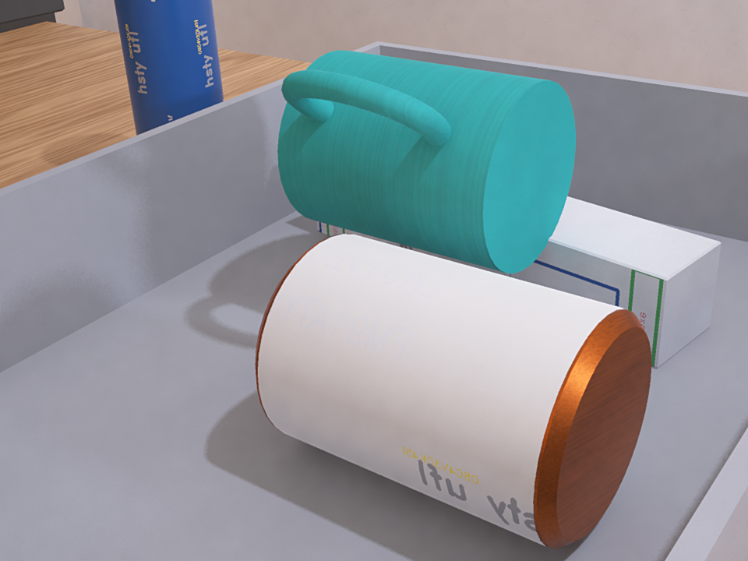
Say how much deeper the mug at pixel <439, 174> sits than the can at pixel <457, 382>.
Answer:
3 in.
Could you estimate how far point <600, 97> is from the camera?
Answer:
19 in.
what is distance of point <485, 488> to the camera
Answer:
11 in.
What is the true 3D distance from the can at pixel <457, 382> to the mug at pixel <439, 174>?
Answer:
4 in.
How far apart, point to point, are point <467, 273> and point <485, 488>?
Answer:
3 in.
